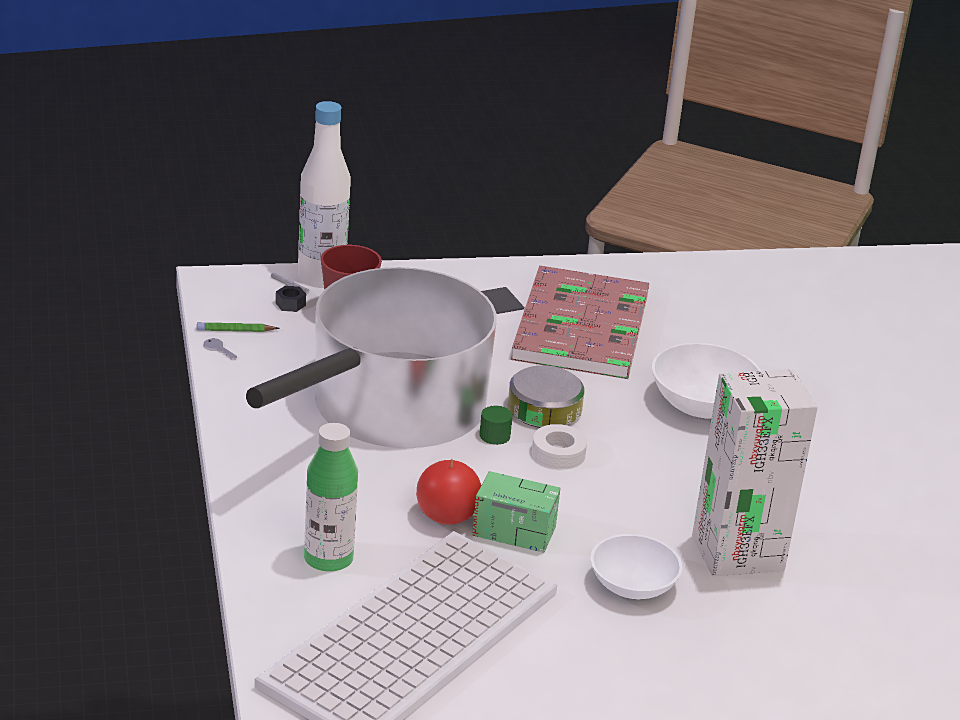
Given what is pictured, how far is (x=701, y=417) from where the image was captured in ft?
7.388

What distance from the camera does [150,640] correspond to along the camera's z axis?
125.03 inches

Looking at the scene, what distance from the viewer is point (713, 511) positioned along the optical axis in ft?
6.569

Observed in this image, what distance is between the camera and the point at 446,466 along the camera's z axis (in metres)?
2.036

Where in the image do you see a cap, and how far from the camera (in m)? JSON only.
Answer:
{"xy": [496, 425], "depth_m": 2.174}

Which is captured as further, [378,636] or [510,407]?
[510,407]

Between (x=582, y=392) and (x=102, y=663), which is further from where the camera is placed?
(x=102, y=663)

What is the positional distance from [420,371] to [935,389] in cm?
65.1

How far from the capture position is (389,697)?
5.911 ft

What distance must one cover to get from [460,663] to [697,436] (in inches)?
19.69

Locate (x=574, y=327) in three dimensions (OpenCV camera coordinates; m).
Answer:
(0.113, -0.039, 2.379)

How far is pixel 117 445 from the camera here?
11.885 ft

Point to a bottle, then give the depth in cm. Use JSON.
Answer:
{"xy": [331, 501], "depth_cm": 193.0}

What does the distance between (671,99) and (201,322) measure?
164.6cm

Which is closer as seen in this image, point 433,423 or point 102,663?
point 433,423

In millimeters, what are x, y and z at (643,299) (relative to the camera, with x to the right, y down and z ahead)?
(202, -75, 2449)

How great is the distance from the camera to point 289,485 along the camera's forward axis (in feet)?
6.869

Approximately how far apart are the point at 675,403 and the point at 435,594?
44.3cm

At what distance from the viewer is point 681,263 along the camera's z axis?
101.19 inches
